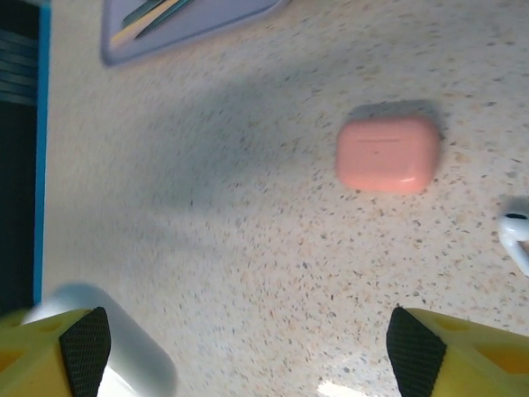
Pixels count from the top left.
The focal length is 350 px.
Q: With pixel x increasing to the right, is the image centre's x minus the pink case at column 386, row 154's x-coordinate negative or positive?
A: negative
Q: Would the centre of the photo get closer to the pink case at column 386, row 154 if the pink case at column 386, row 154 were nudged slightly rightward?
A: no
